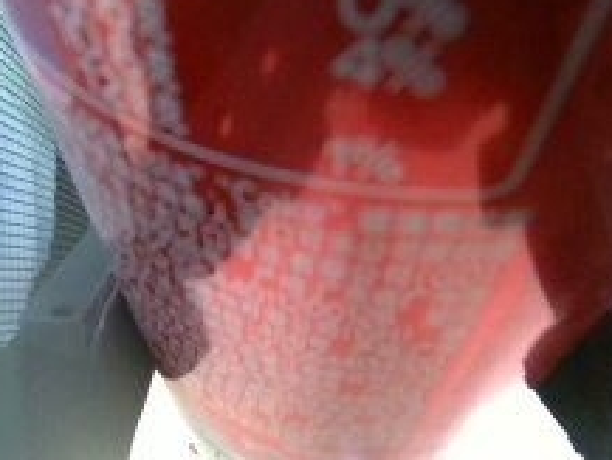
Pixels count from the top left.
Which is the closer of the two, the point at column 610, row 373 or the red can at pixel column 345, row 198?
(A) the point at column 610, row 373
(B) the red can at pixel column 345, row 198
B
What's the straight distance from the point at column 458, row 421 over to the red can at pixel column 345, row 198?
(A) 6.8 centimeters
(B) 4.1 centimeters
B
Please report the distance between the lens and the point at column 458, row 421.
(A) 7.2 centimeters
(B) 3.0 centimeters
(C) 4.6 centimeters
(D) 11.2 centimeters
A
